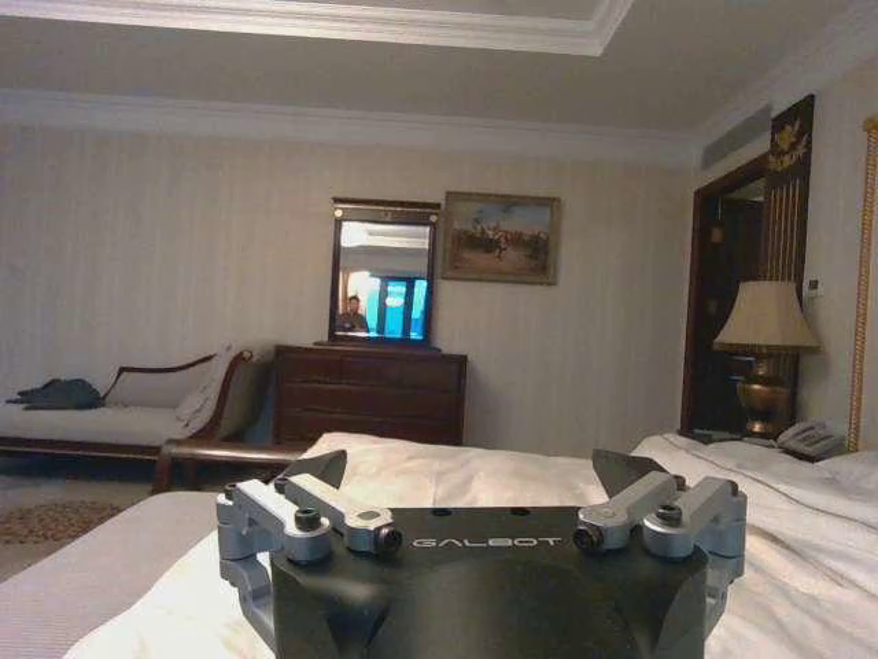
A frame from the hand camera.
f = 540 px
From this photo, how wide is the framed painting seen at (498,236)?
It's about 78.9 cm across.
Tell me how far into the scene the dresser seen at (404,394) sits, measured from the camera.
322.9 cm, roughly.
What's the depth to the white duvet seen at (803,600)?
Depth: 84.4 cm.
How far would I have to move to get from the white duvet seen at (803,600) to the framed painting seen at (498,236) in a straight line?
That's roughly 310.5 cm.
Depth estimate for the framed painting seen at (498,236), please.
374.0 cm from the camera.
